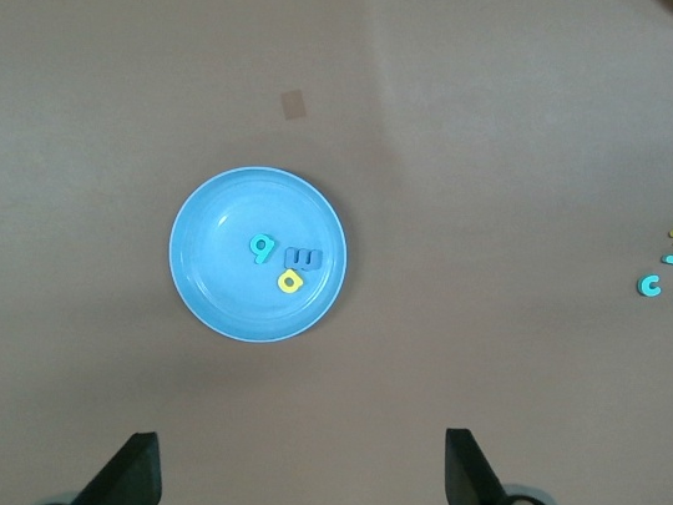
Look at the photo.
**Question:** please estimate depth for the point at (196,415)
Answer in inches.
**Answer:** 23.2 inches.

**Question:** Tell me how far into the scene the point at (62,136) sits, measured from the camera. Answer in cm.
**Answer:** 54.4 centimetres.

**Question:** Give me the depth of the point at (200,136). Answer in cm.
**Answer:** 54.4 centimetres.

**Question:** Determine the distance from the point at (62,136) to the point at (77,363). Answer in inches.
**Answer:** 10.6 inches.

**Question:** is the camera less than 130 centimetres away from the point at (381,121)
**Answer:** Yep.

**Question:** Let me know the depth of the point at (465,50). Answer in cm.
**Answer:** 53.2 centimetres.

